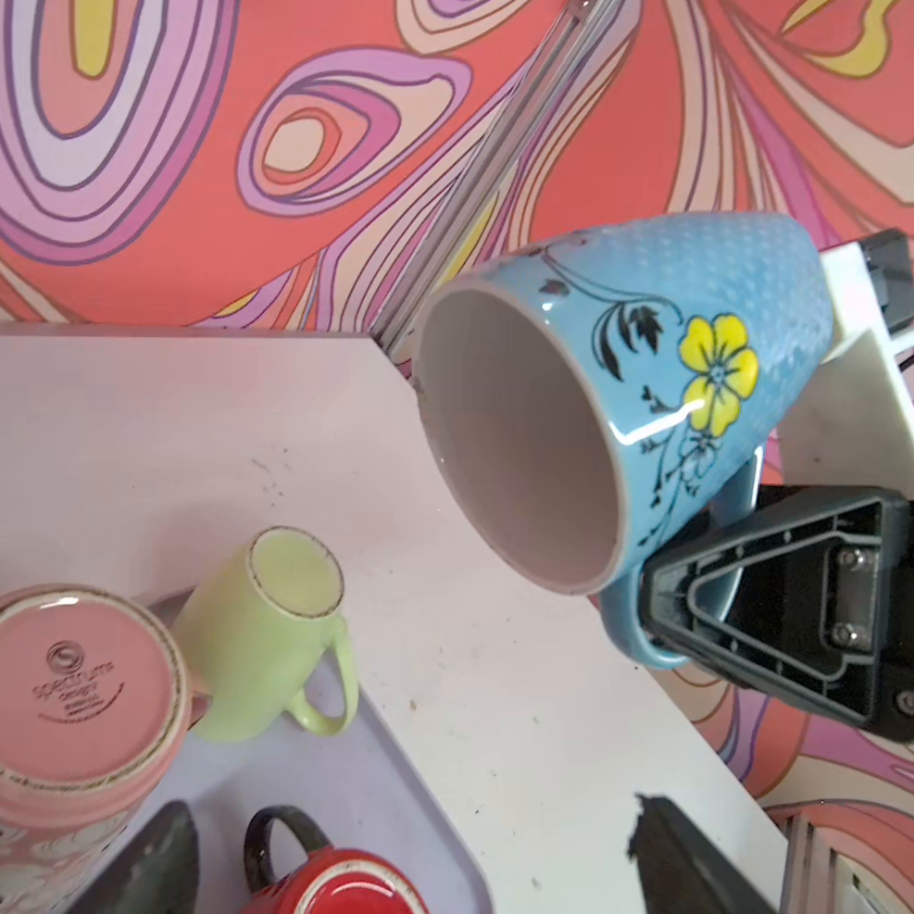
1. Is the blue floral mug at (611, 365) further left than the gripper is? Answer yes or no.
no
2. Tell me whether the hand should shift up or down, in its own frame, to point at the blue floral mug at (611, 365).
up
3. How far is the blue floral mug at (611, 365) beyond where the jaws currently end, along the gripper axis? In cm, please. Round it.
~6 cm
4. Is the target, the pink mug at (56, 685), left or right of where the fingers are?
left
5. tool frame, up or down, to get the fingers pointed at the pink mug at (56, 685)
down
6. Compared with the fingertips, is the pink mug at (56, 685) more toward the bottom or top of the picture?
top
